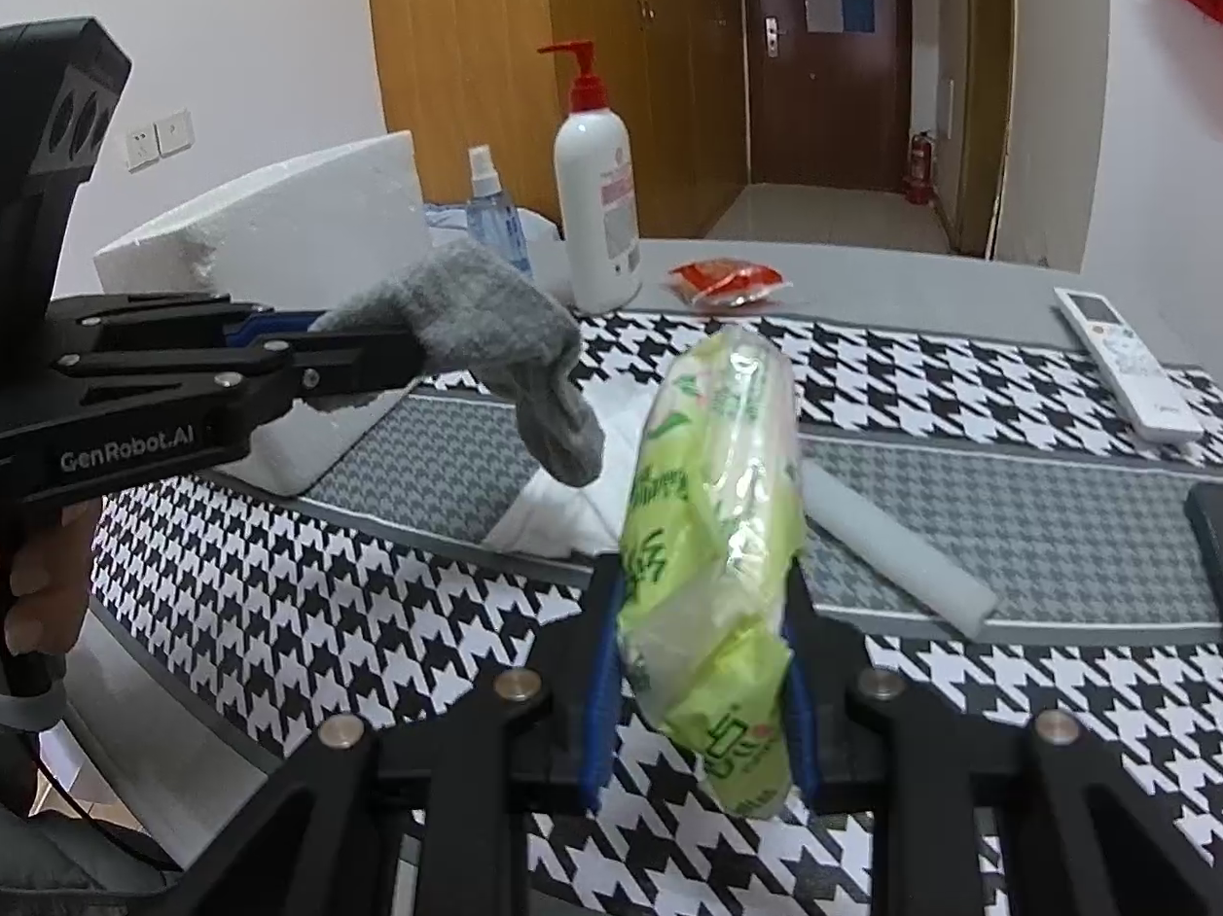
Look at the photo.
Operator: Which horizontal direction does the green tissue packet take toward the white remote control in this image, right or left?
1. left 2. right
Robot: 2
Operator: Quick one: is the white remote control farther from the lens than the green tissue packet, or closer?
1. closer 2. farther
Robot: 2
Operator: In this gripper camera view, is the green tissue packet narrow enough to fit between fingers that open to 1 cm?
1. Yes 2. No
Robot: 2
